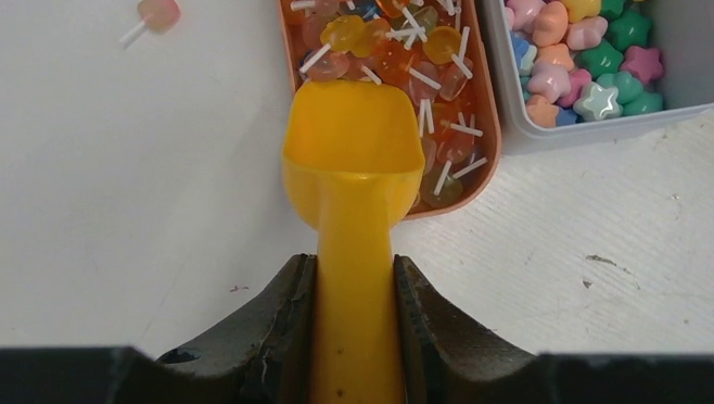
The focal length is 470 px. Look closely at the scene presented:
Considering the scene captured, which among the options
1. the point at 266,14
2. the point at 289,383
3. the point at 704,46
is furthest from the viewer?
the point at 266,14

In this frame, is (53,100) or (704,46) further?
(53,100)

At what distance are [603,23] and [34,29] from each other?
346 mm

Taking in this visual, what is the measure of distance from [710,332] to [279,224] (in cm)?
25.9

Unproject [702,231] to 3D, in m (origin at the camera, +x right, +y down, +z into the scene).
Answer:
(0.201, 0.017, 0.268)

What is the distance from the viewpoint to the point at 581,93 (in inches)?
10.08

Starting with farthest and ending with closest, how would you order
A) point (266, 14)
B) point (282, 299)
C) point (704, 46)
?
point (266, 14) → point (704, 46) → point (282, 299)

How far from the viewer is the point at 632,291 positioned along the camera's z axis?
0.883 ft

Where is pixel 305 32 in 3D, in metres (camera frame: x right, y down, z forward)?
(-0.027, -0.090, 0.251)

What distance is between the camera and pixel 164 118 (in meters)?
0.292

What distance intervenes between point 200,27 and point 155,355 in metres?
0.203

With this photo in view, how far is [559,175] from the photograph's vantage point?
0.275 m

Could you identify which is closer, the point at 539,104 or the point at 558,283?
the point at 539,104

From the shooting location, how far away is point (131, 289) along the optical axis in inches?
11.37

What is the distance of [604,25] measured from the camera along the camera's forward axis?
0.261m

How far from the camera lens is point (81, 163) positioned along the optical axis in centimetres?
29.5

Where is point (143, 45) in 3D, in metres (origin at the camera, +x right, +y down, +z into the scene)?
(-0.133, -0.098, 0.296)

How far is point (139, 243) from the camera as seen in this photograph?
290 millimetres

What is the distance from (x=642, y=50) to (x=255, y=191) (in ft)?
0.772

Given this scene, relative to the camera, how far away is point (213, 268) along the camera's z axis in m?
0.286

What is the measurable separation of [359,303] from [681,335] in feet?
0.799

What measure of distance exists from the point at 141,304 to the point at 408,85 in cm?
20.6
